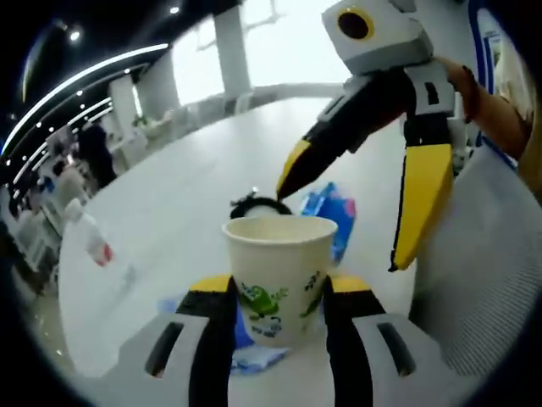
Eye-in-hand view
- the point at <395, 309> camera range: 158 mm.
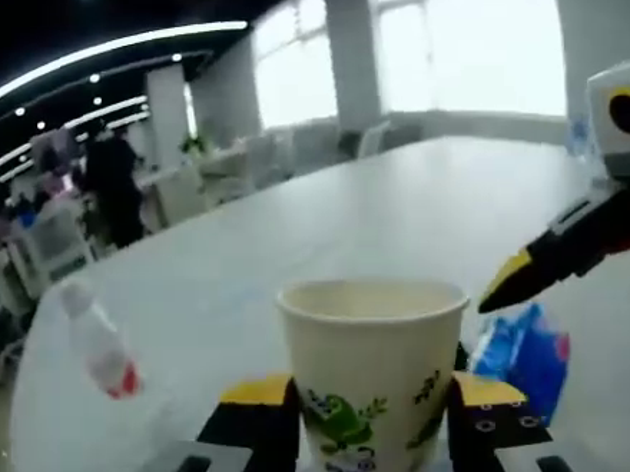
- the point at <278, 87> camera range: 3858 mm.
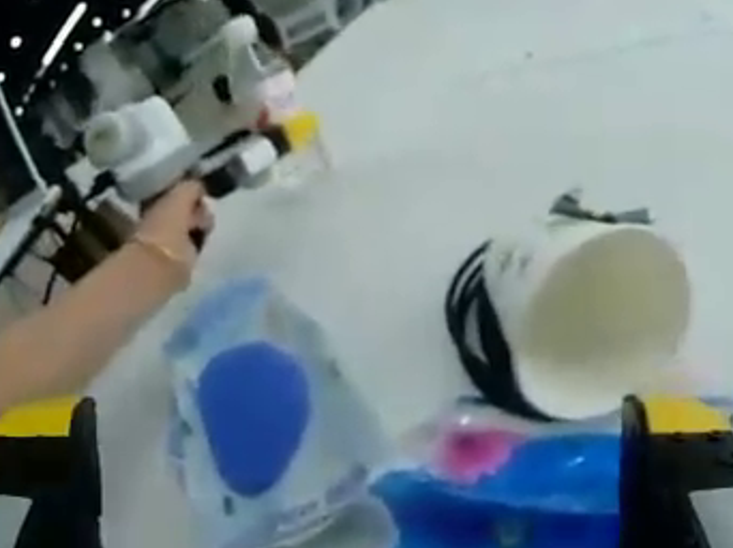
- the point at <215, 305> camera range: 332 mm.
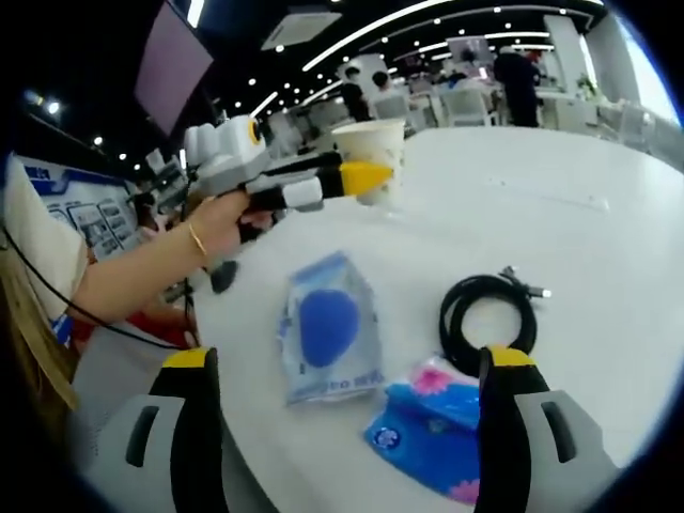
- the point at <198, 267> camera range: 199 mm.
